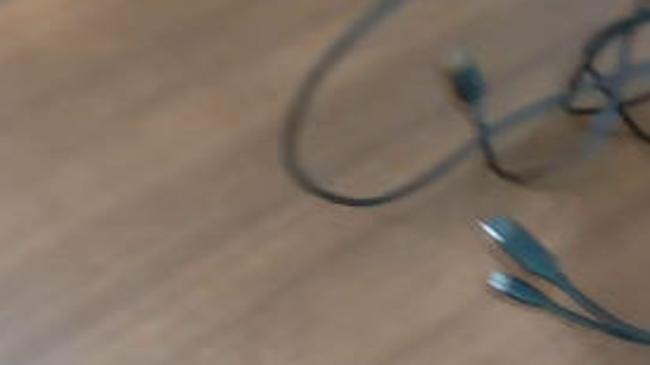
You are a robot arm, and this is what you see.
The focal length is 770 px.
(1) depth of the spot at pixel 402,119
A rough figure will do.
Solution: around 44 cm
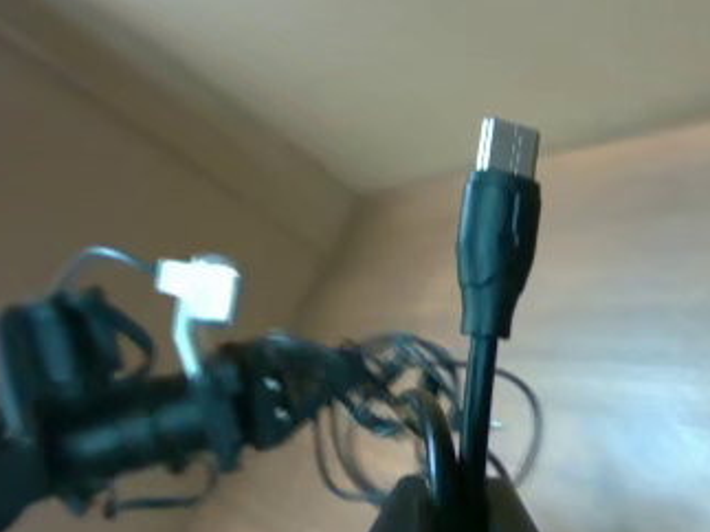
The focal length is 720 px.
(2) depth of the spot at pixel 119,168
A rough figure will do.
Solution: around 100 cm
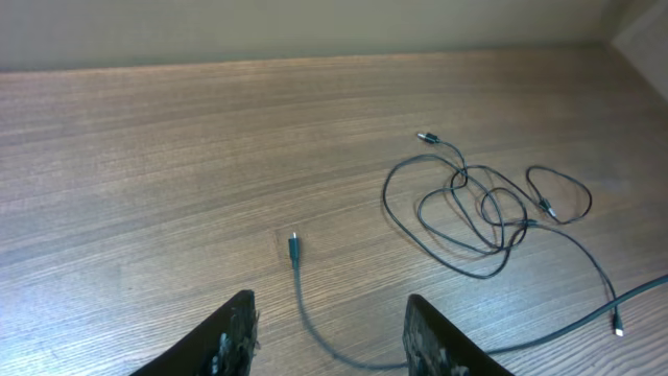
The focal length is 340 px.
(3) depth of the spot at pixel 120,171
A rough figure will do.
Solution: around 39 cm
